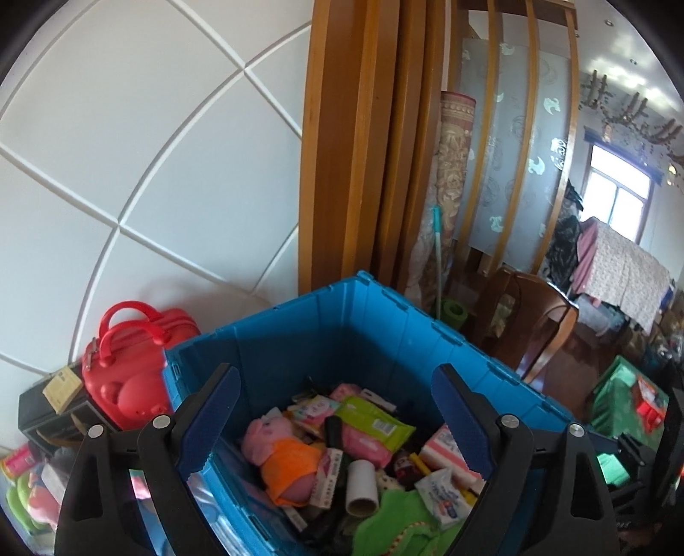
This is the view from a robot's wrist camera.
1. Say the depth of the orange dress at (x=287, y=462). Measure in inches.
approximately 13.4 in
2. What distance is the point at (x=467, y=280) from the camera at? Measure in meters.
approximately 1.489 m
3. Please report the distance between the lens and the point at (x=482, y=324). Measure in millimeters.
approximately 1036 mm
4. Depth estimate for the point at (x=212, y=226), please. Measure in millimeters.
approximately 555 mm
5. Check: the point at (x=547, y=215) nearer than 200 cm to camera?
yes
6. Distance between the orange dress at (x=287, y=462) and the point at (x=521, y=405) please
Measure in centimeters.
approximately 37.7 cm
